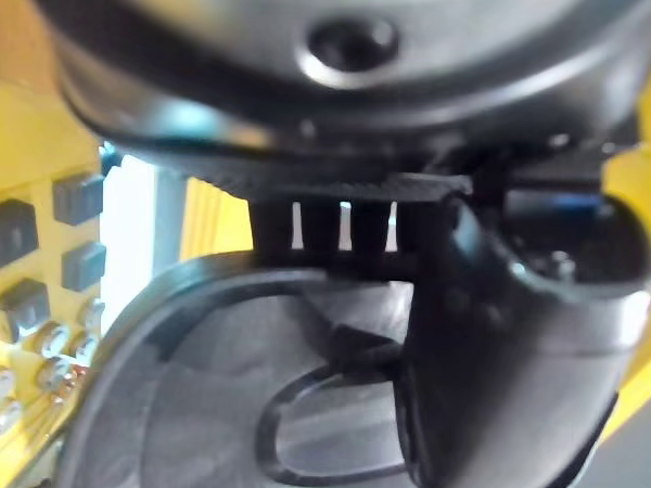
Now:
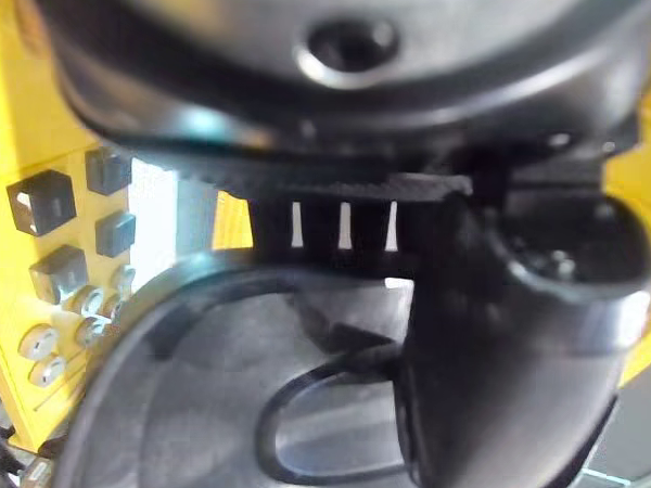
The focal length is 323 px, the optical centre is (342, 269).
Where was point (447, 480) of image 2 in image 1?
on the gripper
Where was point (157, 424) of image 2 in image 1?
moved
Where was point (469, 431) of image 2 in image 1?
on the gripper
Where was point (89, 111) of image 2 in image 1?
on the gripper
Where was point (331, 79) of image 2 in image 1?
moved
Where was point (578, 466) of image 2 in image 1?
on the gripper
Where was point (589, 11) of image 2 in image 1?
on the gripper
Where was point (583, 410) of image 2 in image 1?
on the gripper
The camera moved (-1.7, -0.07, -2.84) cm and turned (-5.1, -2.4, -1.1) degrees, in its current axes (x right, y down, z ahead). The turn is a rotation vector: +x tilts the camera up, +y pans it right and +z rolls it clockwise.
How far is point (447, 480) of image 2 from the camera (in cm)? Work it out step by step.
Same point in image 1: it moves with the camera, so can't triangulate
Depth: about 6.6 cm
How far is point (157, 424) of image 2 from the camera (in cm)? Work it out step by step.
Same point in image 1: it moved, so can't triangulate
Depth: about 8.3 cm
